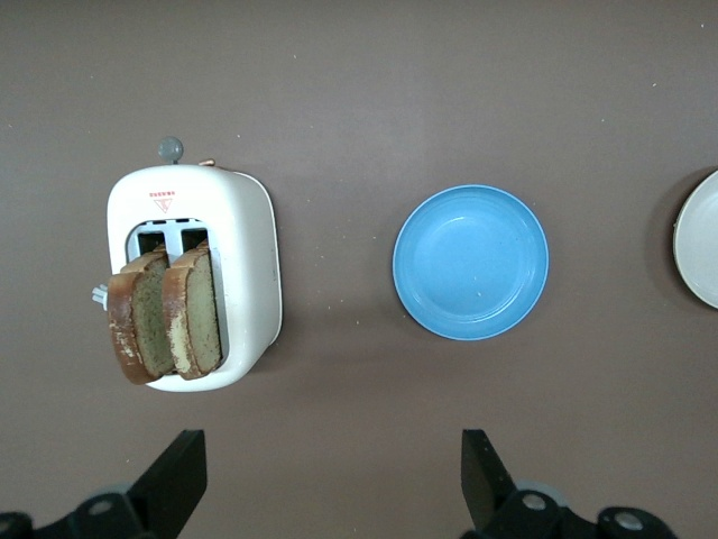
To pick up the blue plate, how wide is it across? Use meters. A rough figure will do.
0.20 meters
